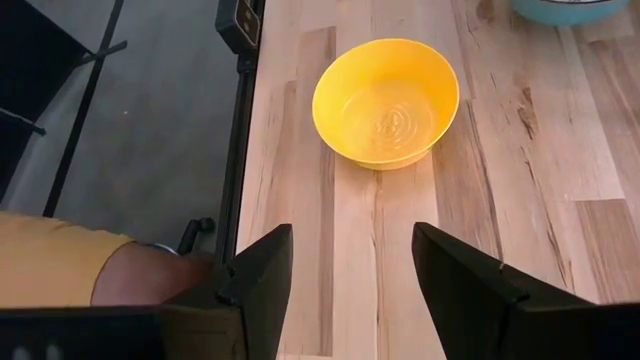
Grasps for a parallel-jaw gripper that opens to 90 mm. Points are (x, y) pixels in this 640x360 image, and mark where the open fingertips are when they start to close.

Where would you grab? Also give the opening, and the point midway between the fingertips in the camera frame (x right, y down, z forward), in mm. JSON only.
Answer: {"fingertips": [[398, 123], [470, 88]], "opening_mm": 68, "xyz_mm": [95, -65, 283]}

